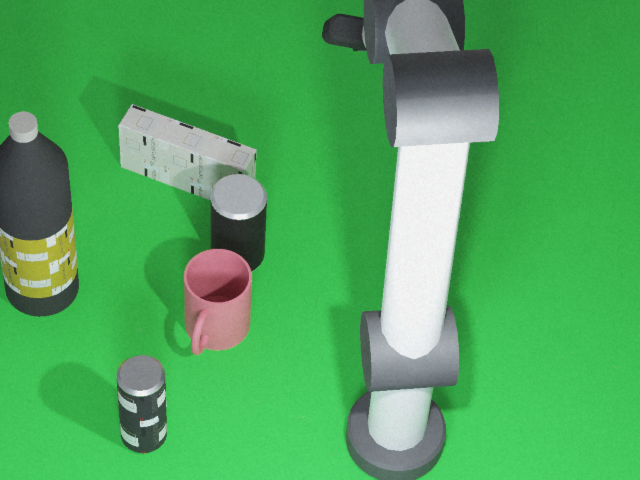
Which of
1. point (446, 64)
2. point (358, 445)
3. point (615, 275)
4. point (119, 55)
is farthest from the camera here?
point (119, 55)

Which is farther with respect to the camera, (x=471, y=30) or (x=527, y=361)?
(x=471, y=30)

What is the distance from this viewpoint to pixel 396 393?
2.132 metres

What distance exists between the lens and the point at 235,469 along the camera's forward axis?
88.45 inches

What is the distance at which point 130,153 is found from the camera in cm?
245.5

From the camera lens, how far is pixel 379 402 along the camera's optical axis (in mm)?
2171

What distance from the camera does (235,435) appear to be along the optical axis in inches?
89.45

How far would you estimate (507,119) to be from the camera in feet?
8.405

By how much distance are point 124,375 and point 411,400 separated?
0.312 m

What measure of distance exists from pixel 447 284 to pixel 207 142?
0.506 meters

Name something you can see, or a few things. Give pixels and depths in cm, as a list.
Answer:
- can [142,403]: 215.9 cm
- bottle [36,221]: 219.9 cm

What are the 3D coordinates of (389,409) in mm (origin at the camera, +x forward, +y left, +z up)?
(2165, -76, -184)

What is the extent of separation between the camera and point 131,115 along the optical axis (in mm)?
2428

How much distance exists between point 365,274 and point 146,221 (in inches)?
10.92

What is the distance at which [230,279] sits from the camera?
2344mm

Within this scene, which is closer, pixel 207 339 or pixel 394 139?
pixel 394 139

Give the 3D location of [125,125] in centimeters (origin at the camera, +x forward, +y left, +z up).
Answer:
(241.8, 23.6, 13.9)

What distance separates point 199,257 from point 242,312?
81mm
